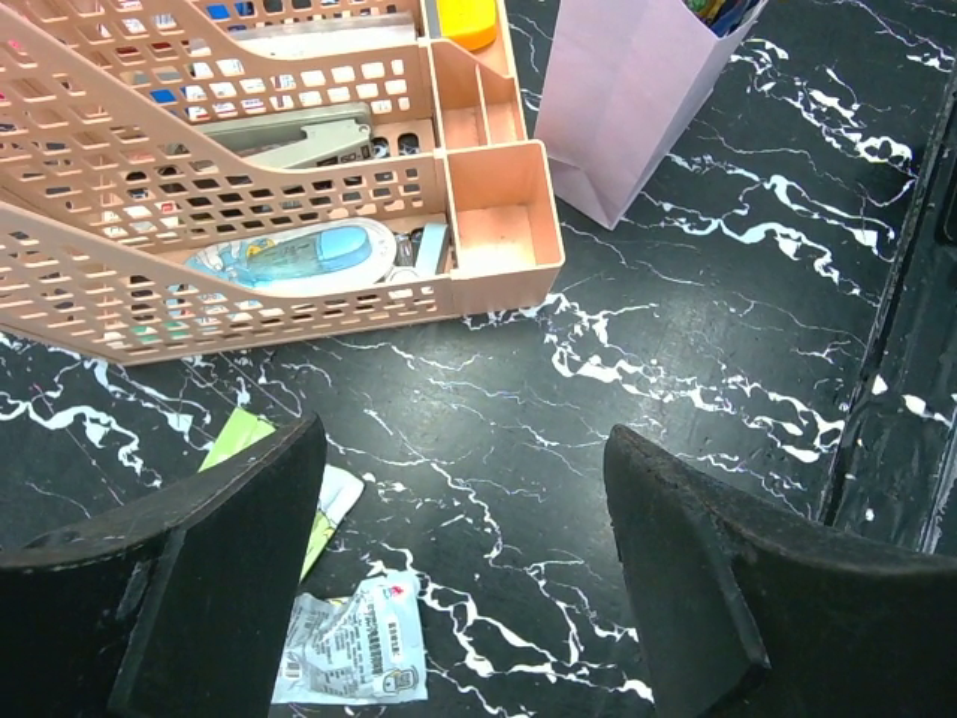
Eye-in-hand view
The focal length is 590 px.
forward distance from the jaw tips along the tool axis to the pale mauve paper bag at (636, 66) (centimeters)	22.4
the pale mauve paper bag left or right of hand	right
